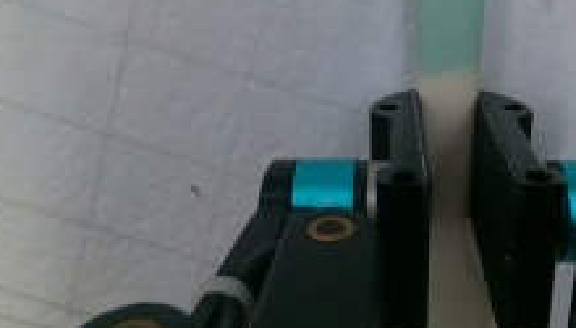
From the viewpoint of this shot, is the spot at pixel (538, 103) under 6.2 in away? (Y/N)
Y.
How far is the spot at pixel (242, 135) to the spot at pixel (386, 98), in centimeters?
3.1 cm.
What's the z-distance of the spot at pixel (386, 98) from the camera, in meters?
0.098 m.
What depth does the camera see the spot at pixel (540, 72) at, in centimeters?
9.9 cm.
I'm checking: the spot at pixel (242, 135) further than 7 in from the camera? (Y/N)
N.
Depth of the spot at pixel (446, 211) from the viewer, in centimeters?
9.7 cm.
